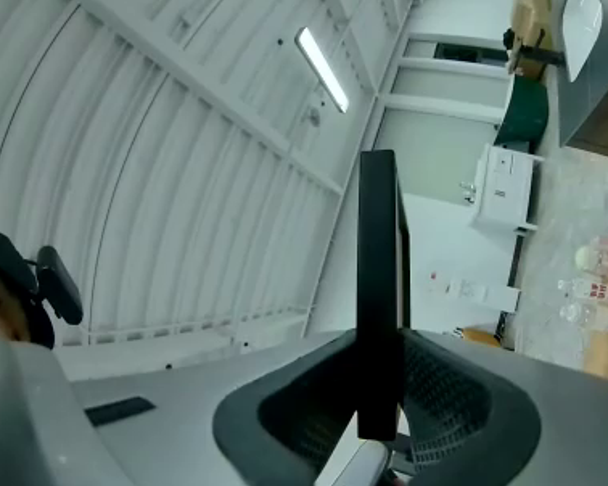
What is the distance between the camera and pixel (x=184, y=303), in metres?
about 2.164 metres
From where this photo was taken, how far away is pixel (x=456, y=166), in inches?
about 120.4 inches
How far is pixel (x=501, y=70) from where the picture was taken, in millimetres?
about 2596 millimetres
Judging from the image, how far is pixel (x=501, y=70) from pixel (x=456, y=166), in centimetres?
about 213.2 centimetres
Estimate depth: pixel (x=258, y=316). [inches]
about 120.3 inches
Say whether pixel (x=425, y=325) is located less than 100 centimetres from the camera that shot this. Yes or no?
no
